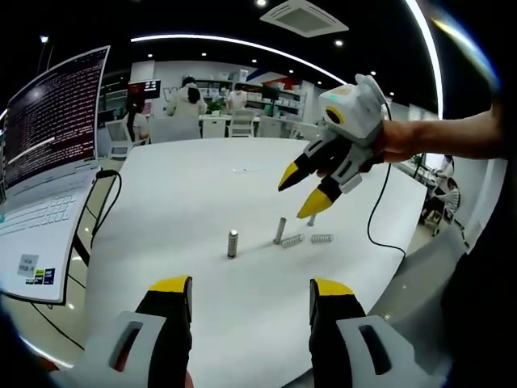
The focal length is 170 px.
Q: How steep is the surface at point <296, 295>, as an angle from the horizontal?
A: About 0 deg
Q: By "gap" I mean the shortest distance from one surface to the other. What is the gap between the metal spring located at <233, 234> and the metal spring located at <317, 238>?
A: About 163 mm
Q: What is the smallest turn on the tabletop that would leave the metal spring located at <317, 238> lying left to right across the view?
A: About 8 deg
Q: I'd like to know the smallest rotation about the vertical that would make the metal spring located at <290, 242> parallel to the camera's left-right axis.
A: About 21 deg
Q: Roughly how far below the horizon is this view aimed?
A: About 29 deg
